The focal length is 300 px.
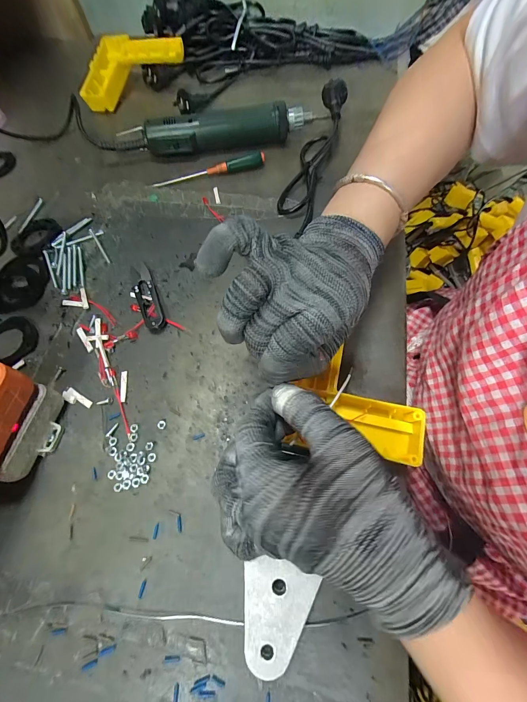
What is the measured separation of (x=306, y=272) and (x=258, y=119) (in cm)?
33.5

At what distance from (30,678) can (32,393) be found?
0.194 m

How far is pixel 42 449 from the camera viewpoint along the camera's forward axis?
0.825 ft

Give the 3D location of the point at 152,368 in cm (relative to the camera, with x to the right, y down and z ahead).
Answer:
(-10.6, 1.6, 29.0)

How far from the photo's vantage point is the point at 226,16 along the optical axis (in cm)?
50.6

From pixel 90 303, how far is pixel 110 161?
0.238m

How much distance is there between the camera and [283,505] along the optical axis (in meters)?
0.142

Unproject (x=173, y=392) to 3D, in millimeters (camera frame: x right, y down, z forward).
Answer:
(-83, 38, 280)

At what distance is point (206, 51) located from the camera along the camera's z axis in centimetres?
51.6

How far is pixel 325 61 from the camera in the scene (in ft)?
1.595

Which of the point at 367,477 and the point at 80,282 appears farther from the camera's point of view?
the point at 80,282

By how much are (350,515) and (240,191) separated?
378 mm

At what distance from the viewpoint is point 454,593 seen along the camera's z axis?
0.133 meters

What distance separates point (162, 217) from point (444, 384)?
355 millimetres

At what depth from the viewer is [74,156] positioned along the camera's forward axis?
0.423 m

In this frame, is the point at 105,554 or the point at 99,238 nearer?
the point at 105,554

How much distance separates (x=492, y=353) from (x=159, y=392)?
26.0cm

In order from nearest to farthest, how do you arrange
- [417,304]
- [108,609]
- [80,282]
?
[108,609]
[80,282]
[417,304]

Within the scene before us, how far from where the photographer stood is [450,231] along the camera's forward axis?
914mm

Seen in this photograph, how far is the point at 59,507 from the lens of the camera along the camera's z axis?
24.4 cm

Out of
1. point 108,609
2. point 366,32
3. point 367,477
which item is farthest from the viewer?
point 366,32

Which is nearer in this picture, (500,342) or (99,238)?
(500,342)

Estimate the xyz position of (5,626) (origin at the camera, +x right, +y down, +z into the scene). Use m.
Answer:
(-0.184, 0.197, 0.217)
